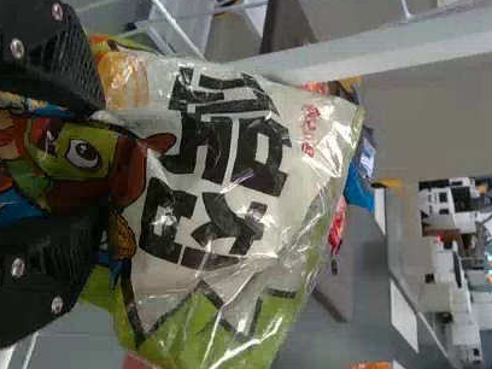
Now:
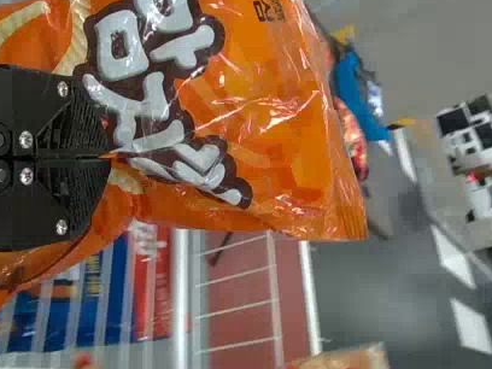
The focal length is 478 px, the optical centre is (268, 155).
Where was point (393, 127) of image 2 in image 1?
[377, 185]
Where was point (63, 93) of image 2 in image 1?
moved
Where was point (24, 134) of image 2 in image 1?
moved
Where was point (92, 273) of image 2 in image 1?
out of view
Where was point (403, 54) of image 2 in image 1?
[407, 115]
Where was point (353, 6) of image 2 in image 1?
hidden
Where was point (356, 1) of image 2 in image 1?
hidden
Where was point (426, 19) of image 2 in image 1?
[441, 85]
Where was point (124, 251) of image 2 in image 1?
out of view
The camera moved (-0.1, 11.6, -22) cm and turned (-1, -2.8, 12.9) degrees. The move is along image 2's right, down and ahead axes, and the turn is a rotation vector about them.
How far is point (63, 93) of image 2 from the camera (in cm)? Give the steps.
Same point in image 1: it moved, so can't triangulate
Depth by eye ≈ 13.9 cm
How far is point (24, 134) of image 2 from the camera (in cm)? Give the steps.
Same point in image 1: it moved, so can't triangulate
Depth by eye ≈ 12.6 cm
